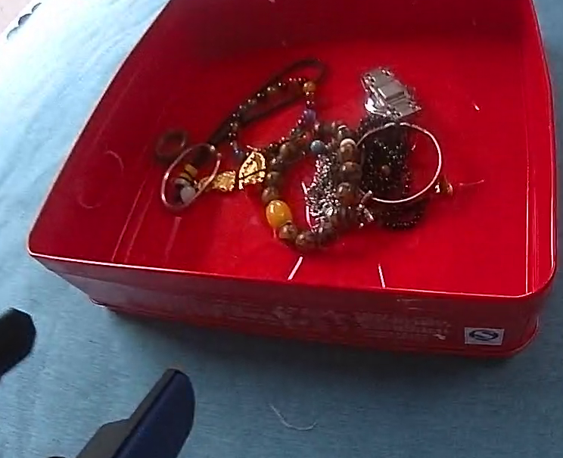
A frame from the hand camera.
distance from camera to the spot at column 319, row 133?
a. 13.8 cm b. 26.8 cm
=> b.
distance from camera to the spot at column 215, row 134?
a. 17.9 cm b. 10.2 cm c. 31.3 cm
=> c.
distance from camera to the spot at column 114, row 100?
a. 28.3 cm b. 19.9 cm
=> a.
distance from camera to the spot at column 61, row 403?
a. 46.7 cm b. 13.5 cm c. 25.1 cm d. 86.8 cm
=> c.
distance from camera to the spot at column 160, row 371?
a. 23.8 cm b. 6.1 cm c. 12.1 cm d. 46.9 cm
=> a.
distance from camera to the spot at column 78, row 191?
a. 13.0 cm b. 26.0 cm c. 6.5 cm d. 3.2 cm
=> b.
